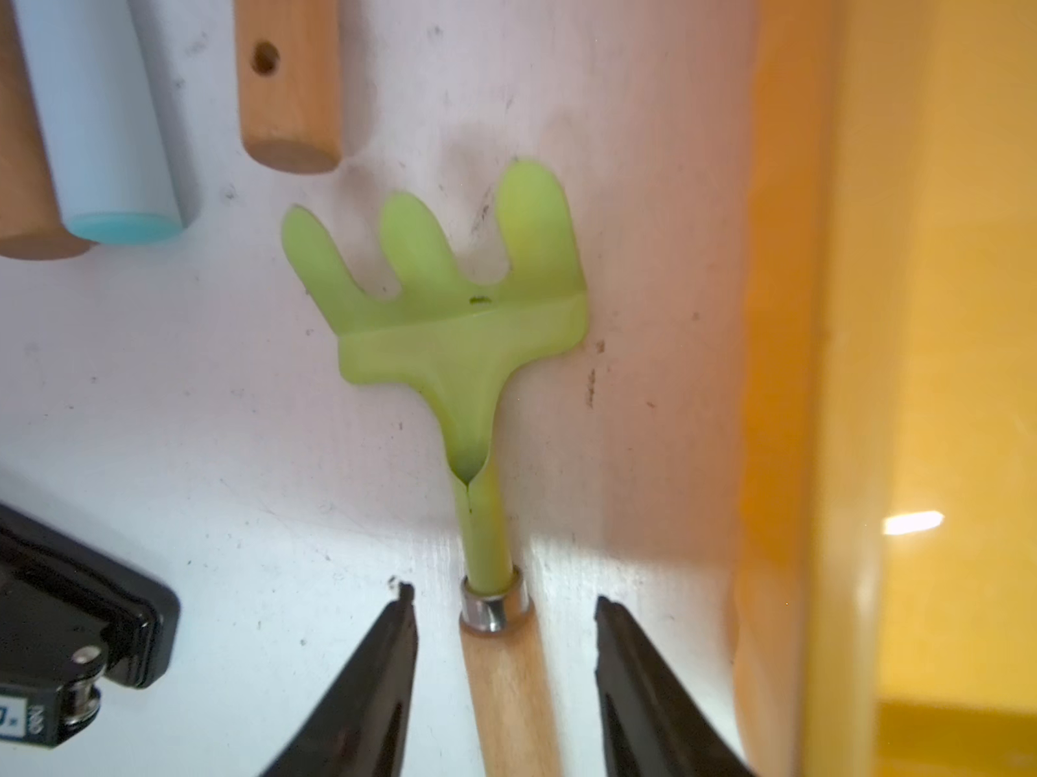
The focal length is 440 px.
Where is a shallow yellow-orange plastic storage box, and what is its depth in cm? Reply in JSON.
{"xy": [929, 645], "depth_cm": 12.0}
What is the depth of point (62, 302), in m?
0.14
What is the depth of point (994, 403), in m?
0.11
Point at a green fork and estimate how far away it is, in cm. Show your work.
Location: (444, 338)
Opposite edges: (420, 201), (505, 590)
Span in pixels = √((505 − 420)² + (590 − 201)²) = 398 px
Actual span ≈ 10.2 cm
Depth = focal length × actual span ÷ span in pixels = 440 × 10.2 ÷ 398 = 11.3 cm
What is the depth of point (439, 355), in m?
0.12
